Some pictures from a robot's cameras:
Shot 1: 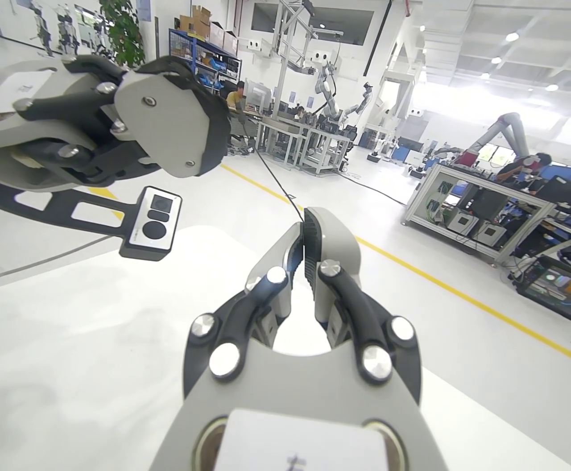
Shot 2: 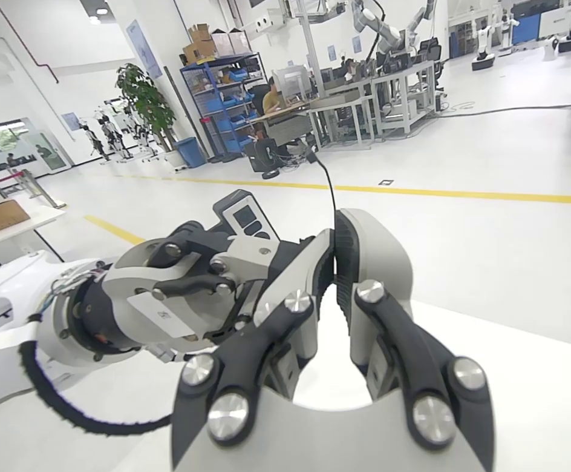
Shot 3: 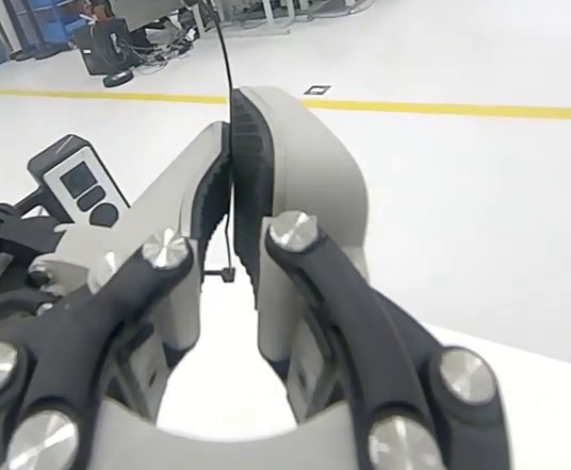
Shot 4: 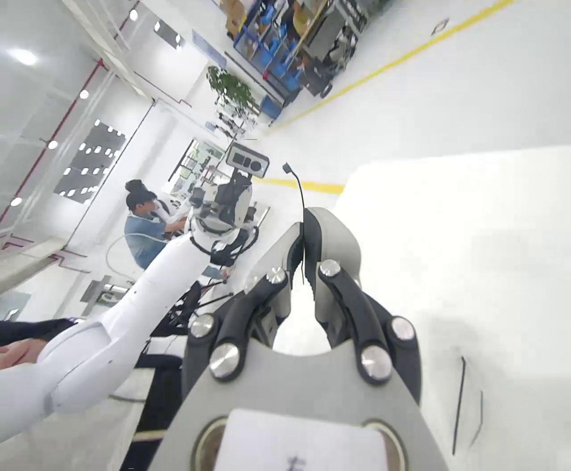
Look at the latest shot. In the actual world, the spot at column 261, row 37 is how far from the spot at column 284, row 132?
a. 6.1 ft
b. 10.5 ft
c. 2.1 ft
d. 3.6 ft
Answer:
a.
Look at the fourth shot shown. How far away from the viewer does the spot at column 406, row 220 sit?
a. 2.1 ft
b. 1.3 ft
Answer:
b.
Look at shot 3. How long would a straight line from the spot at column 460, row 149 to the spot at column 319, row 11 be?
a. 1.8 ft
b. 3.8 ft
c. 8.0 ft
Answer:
c.
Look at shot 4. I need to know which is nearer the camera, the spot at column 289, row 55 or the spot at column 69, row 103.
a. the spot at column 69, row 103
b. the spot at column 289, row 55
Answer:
b.
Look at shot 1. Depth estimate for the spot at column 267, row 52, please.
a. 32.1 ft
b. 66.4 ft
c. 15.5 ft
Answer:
c.
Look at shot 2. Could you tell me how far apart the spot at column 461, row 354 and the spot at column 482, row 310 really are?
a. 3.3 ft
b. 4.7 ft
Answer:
a.
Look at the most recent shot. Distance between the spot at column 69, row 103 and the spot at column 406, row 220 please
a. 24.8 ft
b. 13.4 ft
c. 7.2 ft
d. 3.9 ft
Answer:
a.
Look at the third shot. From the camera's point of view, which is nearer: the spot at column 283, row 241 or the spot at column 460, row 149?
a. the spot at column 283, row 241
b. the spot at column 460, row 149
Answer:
a.
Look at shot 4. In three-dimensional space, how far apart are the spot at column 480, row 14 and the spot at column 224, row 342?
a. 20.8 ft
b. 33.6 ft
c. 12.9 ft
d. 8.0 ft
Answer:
d.
